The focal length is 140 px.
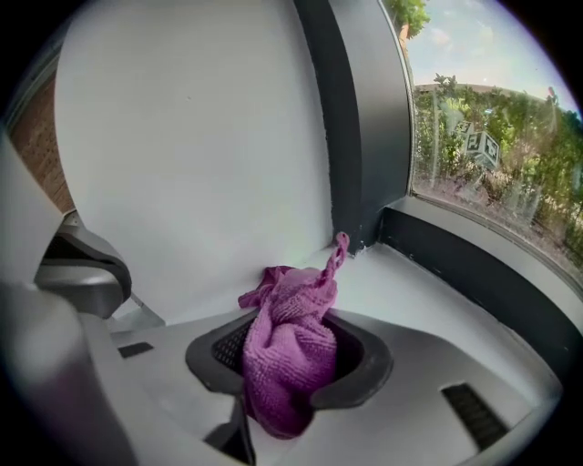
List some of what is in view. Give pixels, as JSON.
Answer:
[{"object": "bunched cloth", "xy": [292, 350]}]

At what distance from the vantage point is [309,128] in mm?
110

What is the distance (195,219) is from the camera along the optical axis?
0.104m

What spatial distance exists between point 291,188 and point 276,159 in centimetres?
3.1

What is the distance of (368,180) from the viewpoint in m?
0.112

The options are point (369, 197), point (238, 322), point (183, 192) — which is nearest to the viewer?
point (238, 322)

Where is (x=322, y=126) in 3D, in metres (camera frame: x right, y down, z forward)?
(0.030, -0.107, 0.113)

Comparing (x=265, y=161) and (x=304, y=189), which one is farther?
(x=304, y=189)

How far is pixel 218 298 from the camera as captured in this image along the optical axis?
143mm

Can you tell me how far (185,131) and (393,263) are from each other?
0.233m

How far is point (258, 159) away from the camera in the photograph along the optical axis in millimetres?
107

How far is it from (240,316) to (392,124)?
0.700 feet

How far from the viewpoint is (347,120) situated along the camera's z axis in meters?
0.089

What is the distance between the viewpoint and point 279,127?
101 millimetres

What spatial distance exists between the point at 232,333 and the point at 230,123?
14.4cm

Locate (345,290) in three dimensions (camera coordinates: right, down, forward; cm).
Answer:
(5.3, 5.5, 12.6)

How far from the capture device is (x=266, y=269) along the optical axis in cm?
15.6

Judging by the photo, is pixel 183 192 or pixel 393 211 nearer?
pixel 183 192
